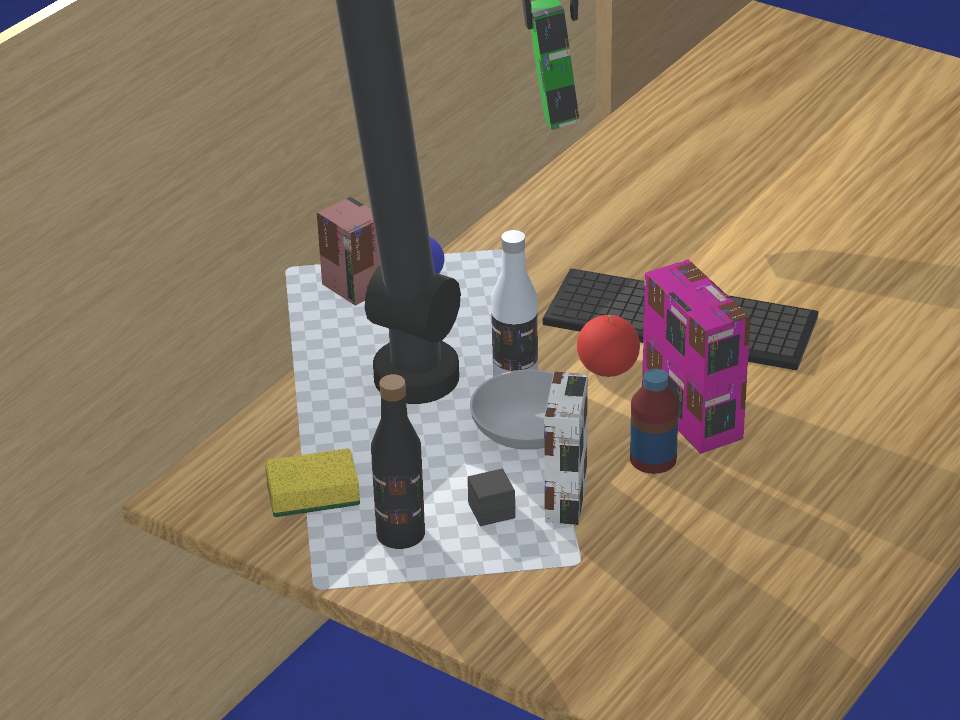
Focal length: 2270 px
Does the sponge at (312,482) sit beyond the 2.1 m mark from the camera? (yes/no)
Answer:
yes
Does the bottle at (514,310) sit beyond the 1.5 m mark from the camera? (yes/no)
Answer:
yes
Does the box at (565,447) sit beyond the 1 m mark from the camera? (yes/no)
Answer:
yes
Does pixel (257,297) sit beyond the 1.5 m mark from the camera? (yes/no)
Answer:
yes
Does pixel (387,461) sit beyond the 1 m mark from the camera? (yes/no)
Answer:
yes
